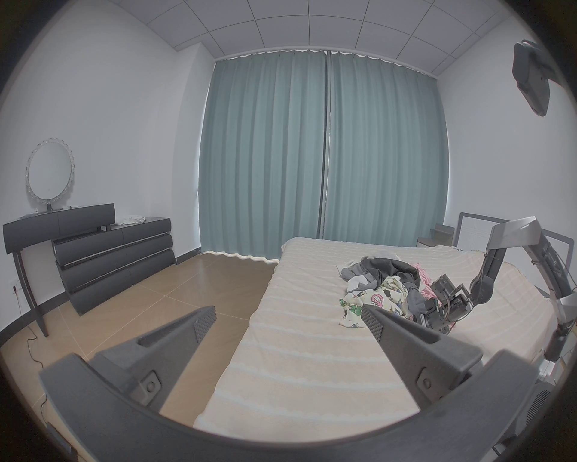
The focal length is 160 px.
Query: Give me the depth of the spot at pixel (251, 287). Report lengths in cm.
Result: 134.8 centimetres
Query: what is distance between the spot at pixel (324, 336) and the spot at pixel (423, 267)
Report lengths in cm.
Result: 97.3 centimetres
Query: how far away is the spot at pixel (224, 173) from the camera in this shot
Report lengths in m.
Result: 1.778 metres
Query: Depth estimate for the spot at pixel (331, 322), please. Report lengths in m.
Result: 0.443 metres
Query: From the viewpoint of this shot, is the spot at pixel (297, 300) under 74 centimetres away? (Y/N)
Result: Y
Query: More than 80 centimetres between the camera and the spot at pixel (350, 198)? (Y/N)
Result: Y
